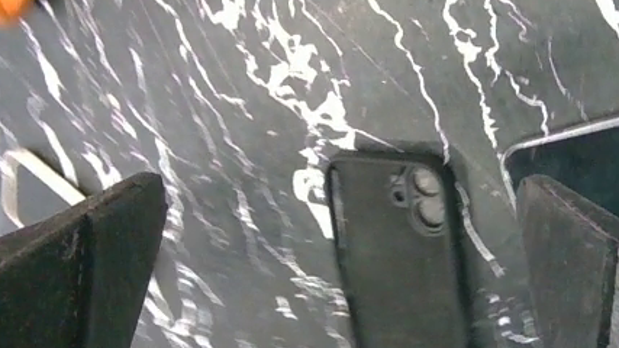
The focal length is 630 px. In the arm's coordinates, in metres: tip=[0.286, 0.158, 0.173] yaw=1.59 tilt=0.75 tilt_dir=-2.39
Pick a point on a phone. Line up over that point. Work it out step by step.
Phone: pixel (393, 199)
Where the gripper would land: (537, 51)
Error right in the image ≈ -0.070 m
Error up in the image ≈ -0.091 m
Image right, in the arm's axes = (cos(yaw), sin(yaw)) = (cos(1.59), sin(1.59)) = (-0.019, 1.000)
Image up, in the arm's axes = (-sin(yaw), cos(yaw)) = (-1.000, -0.019)
Move = error right × image right + error up × image up = -0.070 × (-0.019, 1.000) + (-0.091) × (-1.000, -0.019) = (0.092, -0.068) m
New position = tip + move = (0.286, 0.158) + (0.092, -0.068) = (0.378, 0.090) m
Distance to move = √(0.092² + (-0.068)²) = 0.114 m
Lined up before the move (within 0.02 m)? 0.114 ≥ 0.02, so no
